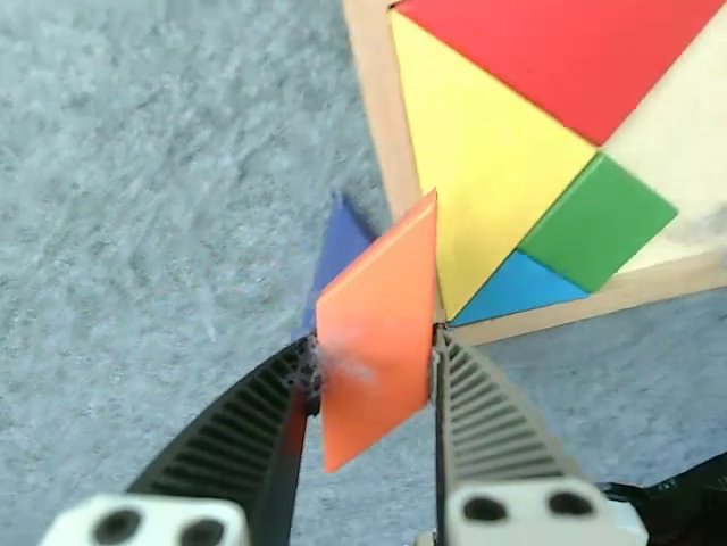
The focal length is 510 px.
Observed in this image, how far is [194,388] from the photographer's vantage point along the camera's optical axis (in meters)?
0.195

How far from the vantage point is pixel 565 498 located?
0.245ft

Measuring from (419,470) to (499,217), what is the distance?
0.129 meters

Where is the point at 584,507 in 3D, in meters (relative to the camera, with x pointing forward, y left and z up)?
(0.073, -0.031, -0.033)

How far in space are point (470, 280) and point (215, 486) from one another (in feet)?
0.344

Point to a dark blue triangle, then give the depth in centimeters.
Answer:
(337,243), 15.4 centimeters

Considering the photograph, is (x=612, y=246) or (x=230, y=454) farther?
(x=612, y=246)

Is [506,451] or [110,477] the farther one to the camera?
[110,477]

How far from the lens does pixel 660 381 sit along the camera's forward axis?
208 mm

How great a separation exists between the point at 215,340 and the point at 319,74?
3.89 inches

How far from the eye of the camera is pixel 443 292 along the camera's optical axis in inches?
6.57

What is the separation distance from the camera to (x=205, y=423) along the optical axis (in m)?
0.094

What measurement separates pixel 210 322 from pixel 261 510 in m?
0.107

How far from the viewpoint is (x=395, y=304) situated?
11.8 centimetres

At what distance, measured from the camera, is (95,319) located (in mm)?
175

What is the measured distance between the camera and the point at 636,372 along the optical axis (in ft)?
0.669

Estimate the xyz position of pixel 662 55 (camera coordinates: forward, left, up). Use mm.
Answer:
(130, -75, 56)

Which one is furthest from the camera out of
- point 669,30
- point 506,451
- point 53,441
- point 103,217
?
point 53,441
